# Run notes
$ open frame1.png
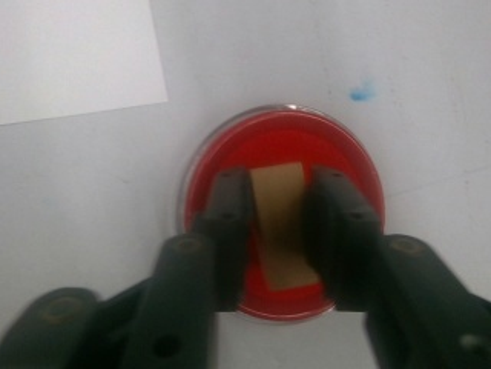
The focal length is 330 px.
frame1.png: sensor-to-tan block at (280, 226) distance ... 0.095m.
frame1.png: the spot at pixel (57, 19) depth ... 0.115m.
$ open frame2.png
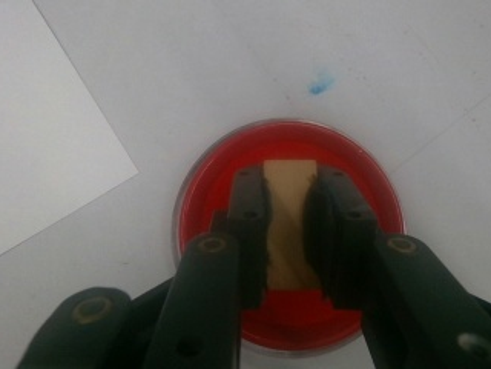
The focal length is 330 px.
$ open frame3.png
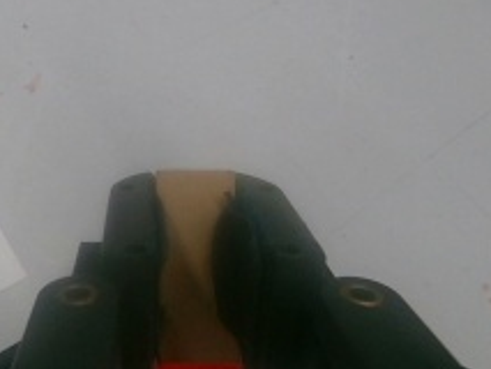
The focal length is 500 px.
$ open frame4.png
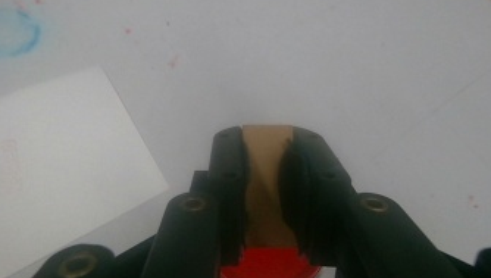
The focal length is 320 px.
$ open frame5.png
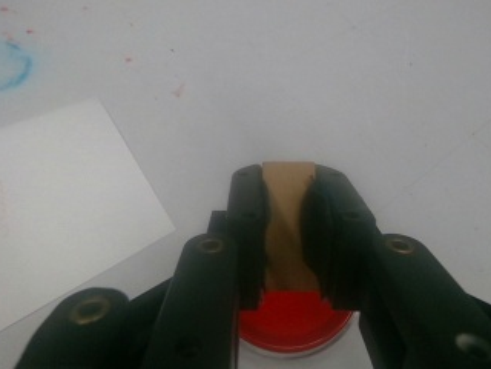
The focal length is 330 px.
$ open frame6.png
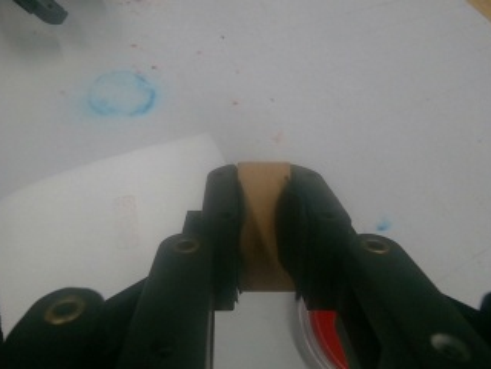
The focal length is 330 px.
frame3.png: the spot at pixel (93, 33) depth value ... 0.249m.
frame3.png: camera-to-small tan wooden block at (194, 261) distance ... 0.099m.
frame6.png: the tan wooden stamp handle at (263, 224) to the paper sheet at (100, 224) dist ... 0.135m.
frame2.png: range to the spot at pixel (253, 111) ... 0.134m.
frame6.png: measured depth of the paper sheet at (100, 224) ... 0.197m.
